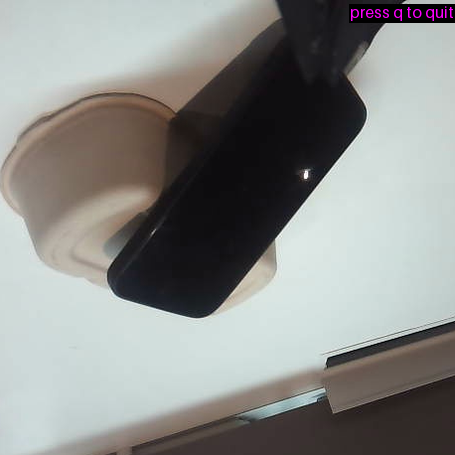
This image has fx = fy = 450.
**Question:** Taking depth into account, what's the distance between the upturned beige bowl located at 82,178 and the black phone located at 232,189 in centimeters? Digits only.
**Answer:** 7.2

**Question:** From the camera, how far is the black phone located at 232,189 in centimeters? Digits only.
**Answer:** 23.2

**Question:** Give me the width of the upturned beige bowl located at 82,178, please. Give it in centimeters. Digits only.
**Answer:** 7.4

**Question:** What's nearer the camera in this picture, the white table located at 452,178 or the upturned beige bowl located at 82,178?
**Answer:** upturned beige bowl

